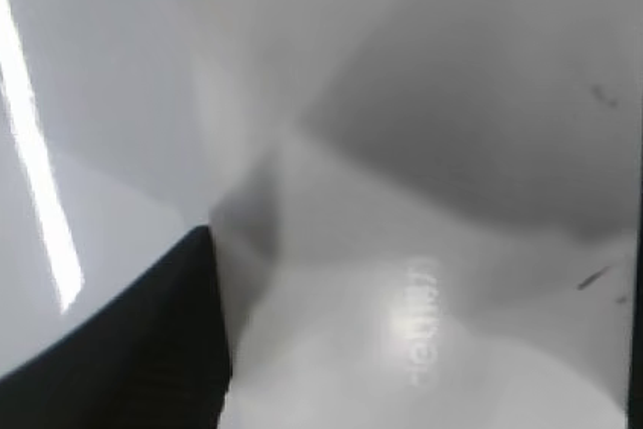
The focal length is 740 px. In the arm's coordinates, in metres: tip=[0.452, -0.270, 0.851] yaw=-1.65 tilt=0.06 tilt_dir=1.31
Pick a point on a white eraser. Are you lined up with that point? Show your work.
White eraser: at (420, 162)
Where the gripper would land: (423, 273)
Offset right in the picture ≈ 0.000 m
Offset up in the picture ≈ 0.024 m
Picture right, in the arm's axes = (cos(yaw), sin(yaw)) = (cos(-1.65), sin(-1.65)) = (-0.079, -0.997)
Picture up, in the arm's axes = (-sin(yaw), cos(yaw)) = (0.997, -0.079)
Move = offset right × picture right + offset up × picture up = 0.000 × (-0.079, -0.997) + 0.024 × (0.997, -0.079) = (0.024, -0.002) m
Target = tip + move = (0.452, -0.270) + (0.024, -0.002) = (0.476, -0.272) m
Length of the move = √(0.024² + (-0.002)²) = 0.024 m
Lined up (within 0.02 m)? 0.024 ≥ 0.02, so no
